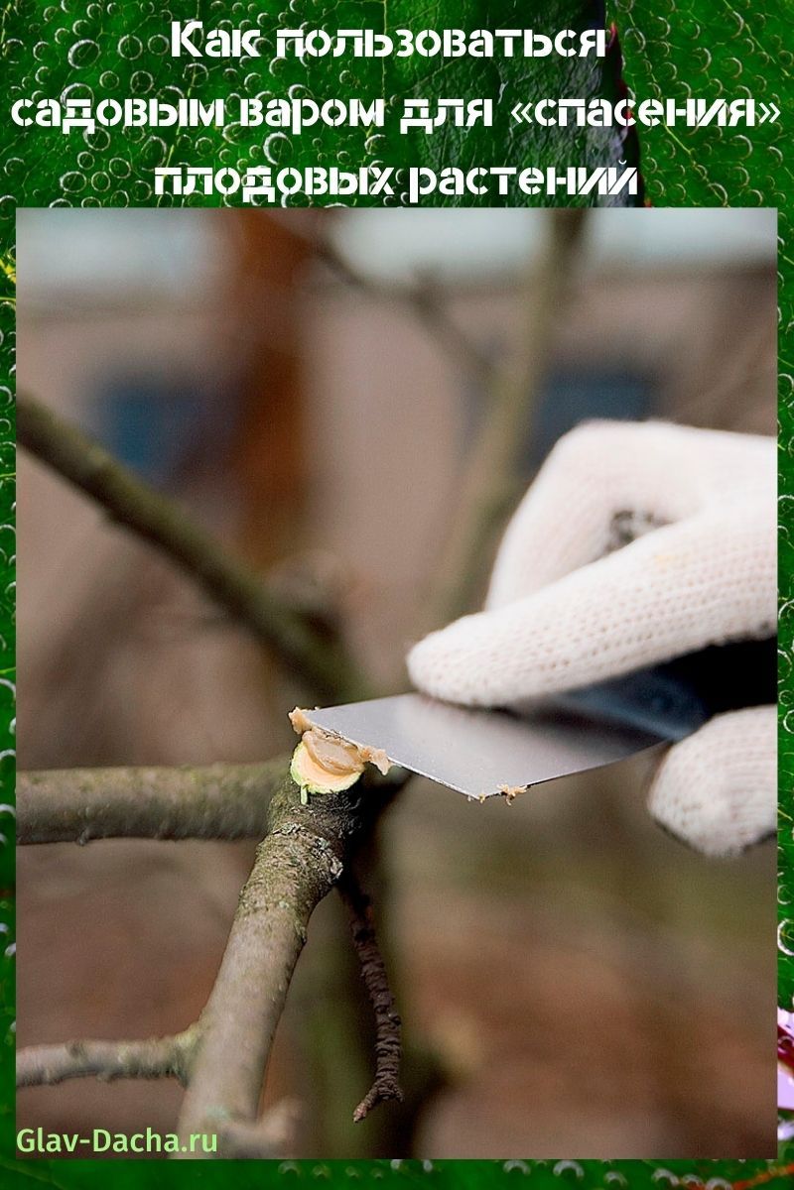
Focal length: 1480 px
(1) For a two-finger grasp, how wide is the white knitted glove at [633, 600]? Answer in cm. Digits only.
Solution: 9.6
(2) Give me the depth of the metal blade at [484, 740]. Answer in cm. Digits only.
Solution: 36.5
(3) Depth to the white knitted glove at [633, 600], please. Answer in cm. Digits only.
Solution: 37.0
(4) How far off is the knife handle at [686, 689] from whoever took this picture? Answer in cm. Digits only.
Solution: 38.8
